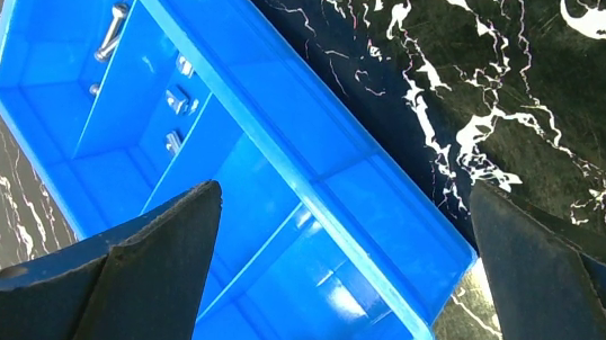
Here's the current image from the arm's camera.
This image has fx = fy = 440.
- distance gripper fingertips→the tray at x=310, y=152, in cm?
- ~7.3 cm.
